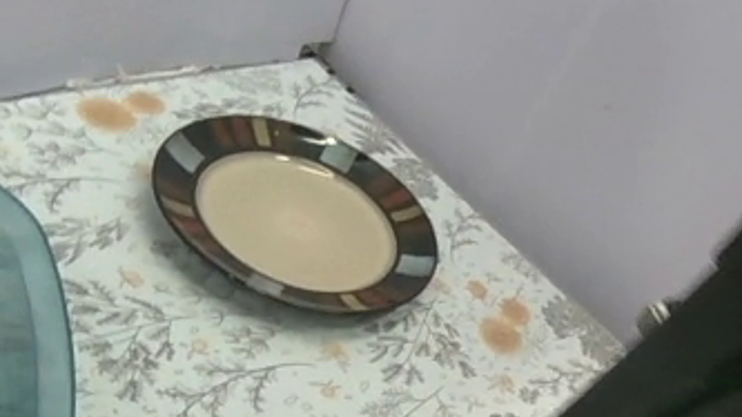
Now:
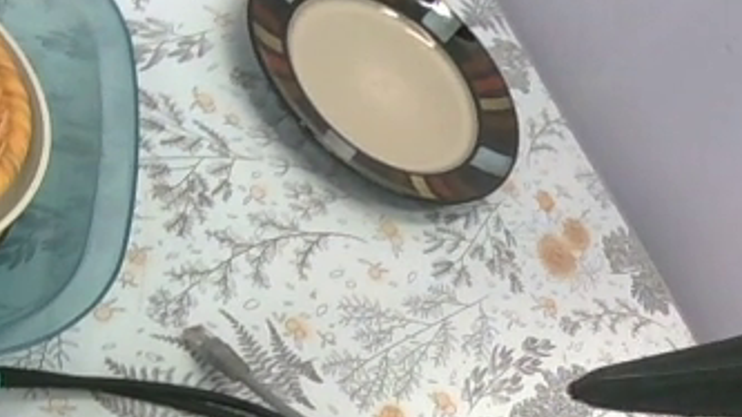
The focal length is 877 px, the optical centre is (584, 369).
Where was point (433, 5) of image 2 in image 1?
[325, 141]
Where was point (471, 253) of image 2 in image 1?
[416, 352]
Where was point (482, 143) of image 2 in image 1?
[402, 252]
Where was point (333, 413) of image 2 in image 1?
out of view
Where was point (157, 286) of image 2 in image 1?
out of view
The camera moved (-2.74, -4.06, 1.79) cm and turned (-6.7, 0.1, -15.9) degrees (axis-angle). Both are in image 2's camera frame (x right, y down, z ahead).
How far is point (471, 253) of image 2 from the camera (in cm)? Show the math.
In image 1: (416, 352)
Lens distortion: small
Without the rotation = (416, 352) rotated by (6.7, -0.1, 15.9) degrees = (438, 204)
Disparity in y = 204 - 253 = -49 px
Pixels from centre = 204 - 369 = -165 px
Depth = (focal length * move down - pixels from centre * move ahead) / disparity = (877 * (-4.06) - (-165) * 1.79) / (-49) = (-3560.62 - (-295.35)) / (-49) = -3265.27 / (-49) = 66.6 cm
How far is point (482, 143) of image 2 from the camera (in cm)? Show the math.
In image 1: (402, 252)
Lens distortion: small
Without the rotation = (402, 252) rotated by (6.7, -0.1, 15.9) degrees = (450, 99)
Disparity in y = 99 - 143 = -44 px
Pixels from centre = 99 - 369 = -270 px
Depth = (focal length * move down - pixels from centre * move ahead) / disparity = (877 * (-4.06) - (-270) * 1.79) / (-44) = (-3560.62 - (-483.3)) / (-44) = -3077.32 / (-44) = 69.9 cm
